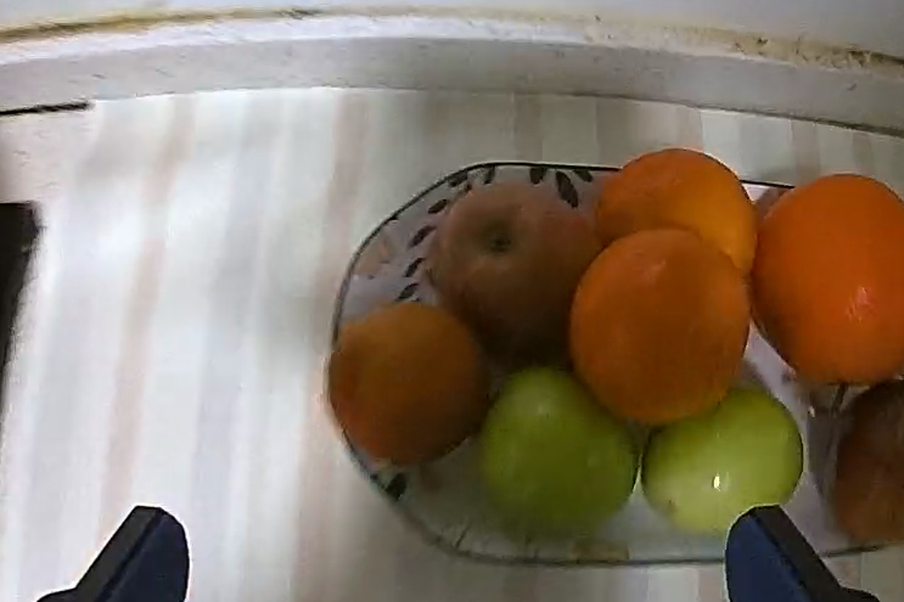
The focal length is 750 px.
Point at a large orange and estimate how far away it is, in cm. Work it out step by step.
Location: (661, 316)
Endpoints: (627, 419), (689, 233)
Size in pixels = sqrt((689 - 627)^2 + (419 - 233)^2) = 196 px
Physical size ≈ 6.1 cm
Depth = focal length * physical size / size in pixels = 750 * 6.1 / 196 = 23.3 cm
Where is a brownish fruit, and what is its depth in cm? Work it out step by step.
Location: (511, 251)
Endpoints: (483, 344), (534, 188)
Size in pixels = sqrt((534 - 483)^2 + (344 - 188)^2) = 164 px
Physical size ≈ 5.7 cm
Depth = focal length * physical size / size in pixels = 750 * 5.7 / 164 = 26.1 cm
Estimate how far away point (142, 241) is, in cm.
31.8
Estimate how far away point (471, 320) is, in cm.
25.6
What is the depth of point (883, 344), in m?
0.244
